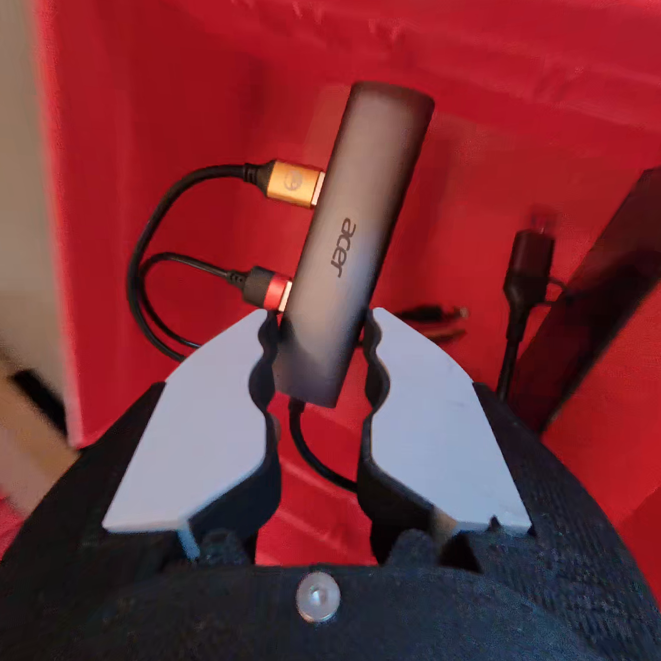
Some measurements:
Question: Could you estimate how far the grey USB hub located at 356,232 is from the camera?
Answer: 12.5 centimeters

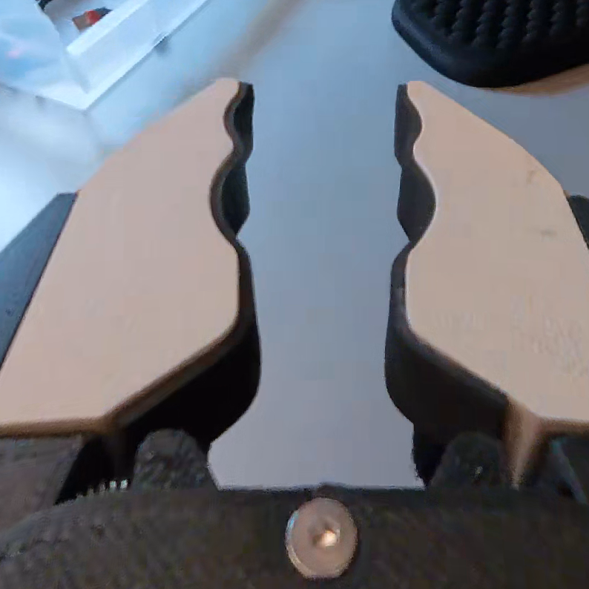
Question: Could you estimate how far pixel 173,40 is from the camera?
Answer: 40.5 centimeters

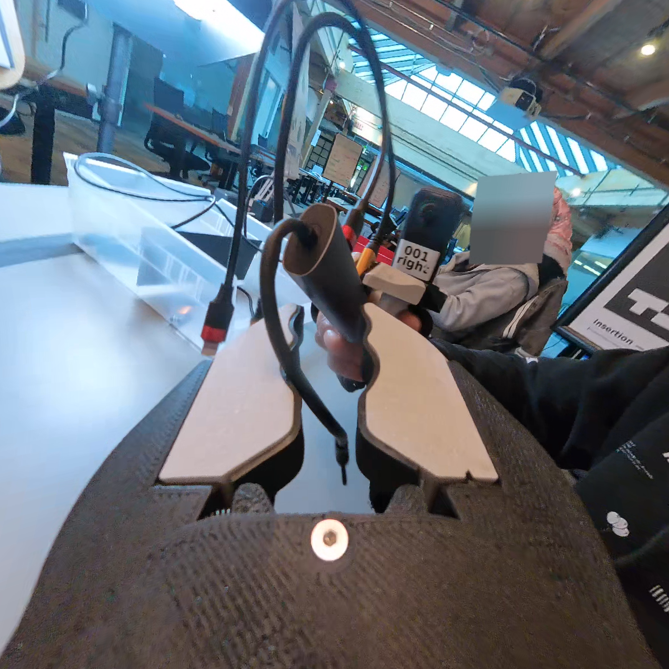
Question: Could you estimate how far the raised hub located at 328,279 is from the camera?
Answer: 12.9 centimeters

